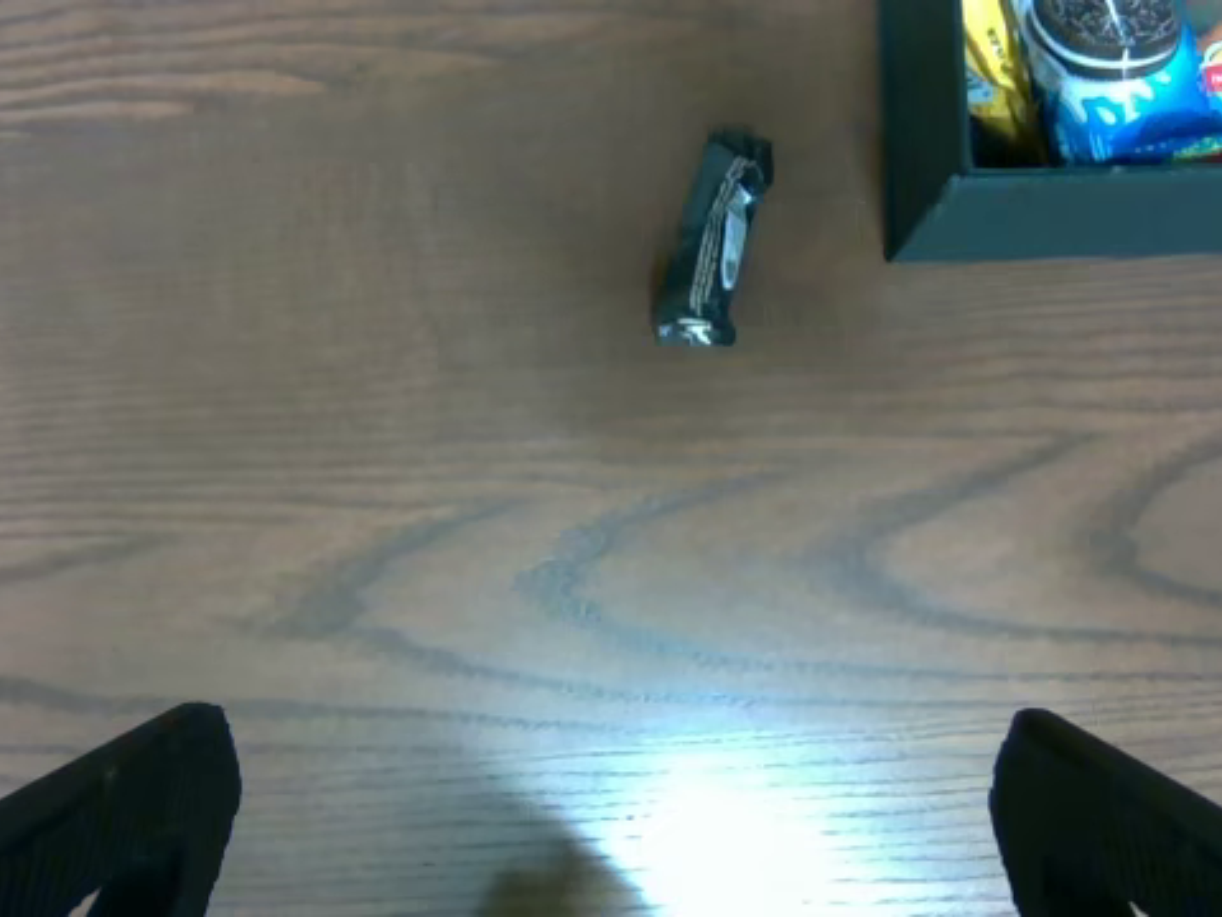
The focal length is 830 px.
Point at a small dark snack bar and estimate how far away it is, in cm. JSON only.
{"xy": [709, 243], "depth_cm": 30.0}
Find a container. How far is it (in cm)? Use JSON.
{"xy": [1136, 215], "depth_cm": 26.0}
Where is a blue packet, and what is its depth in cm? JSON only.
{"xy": [1111, 80], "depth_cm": 23.8}
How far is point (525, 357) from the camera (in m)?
0.33
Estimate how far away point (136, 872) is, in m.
0.08
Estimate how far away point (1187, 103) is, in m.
0.24
